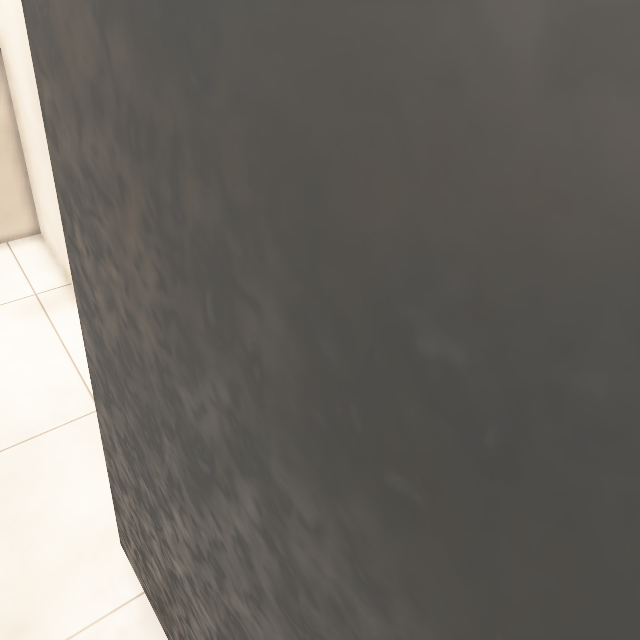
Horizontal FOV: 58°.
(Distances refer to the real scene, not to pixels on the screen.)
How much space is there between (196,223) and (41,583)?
1124 millimetres

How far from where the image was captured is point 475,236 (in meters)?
0.155

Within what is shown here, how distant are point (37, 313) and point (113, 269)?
4.179ft

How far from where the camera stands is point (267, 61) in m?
0.204

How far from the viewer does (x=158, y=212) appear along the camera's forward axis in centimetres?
34.2

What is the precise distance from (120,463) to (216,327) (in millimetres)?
547

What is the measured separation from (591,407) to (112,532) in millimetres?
1274

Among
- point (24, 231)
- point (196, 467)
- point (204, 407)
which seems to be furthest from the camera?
point (24, 231)

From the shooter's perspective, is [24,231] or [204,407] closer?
[204,407]

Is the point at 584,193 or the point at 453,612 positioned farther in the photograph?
the point at 453,612

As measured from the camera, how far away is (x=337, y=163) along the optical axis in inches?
7.55

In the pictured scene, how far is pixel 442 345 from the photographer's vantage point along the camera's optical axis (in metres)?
0.181

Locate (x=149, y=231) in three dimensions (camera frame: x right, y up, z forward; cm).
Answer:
(-10.9, 5.7, 36.7)

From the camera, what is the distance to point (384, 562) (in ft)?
0.863

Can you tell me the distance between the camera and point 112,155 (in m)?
0.374

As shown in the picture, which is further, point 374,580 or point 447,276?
point 374,580

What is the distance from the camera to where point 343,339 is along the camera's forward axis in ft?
0.742

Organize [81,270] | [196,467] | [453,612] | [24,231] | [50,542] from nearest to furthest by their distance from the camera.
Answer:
1. [453,612]
2. [196,467]
3. [81,270]
4. [50,542]
5. [24,231]

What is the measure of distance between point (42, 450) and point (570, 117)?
1.428 metres

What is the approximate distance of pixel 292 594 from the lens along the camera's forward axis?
1.266ft

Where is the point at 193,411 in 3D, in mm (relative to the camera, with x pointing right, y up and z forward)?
(-94, -68, 425)

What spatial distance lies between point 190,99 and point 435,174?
149 millimetres

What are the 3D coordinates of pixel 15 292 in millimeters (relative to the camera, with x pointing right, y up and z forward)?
(-864, 78, 1621)
